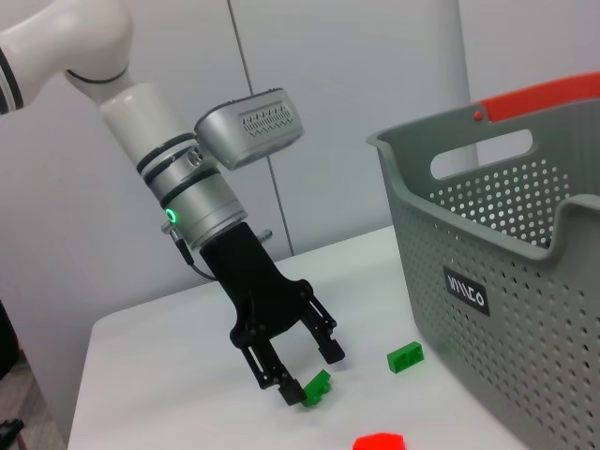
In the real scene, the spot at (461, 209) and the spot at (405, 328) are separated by 13 centimetres, point to point.
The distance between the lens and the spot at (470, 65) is 83 centimetres.
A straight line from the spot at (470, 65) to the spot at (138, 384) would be 62 centimetres long.
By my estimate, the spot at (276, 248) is 86 centimetres from the camera.
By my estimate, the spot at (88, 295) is 82 centimetres from the camera.
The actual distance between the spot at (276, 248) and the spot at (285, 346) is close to 28 centimetres.
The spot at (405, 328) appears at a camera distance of 58 centimetres.
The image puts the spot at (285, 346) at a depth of 60 centimetres.
